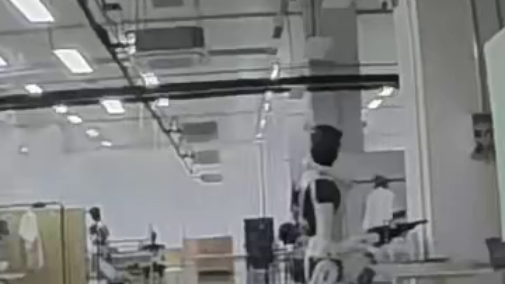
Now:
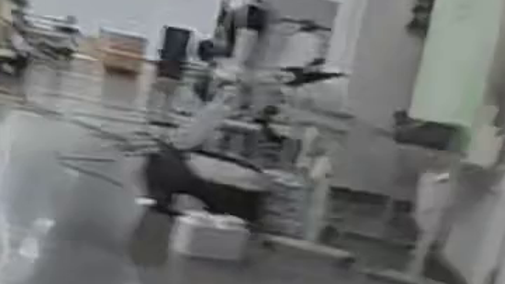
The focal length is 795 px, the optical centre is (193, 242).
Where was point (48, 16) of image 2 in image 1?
[130, 238]
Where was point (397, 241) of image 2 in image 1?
out of view
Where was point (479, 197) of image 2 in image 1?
out of view
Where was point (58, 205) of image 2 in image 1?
out of view
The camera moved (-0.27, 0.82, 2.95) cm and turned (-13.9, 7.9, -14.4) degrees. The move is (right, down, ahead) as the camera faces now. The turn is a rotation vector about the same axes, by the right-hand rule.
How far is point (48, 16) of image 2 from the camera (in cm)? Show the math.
Same point in image 1: (130, 238)
Lens distortion: too large to triangulate
Depth by eye ≈ 699.8 cm
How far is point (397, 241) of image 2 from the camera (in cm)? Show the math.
Same point in image 1: out of view, so can't triangulate
Depth by eye ≈ 495.1 cm
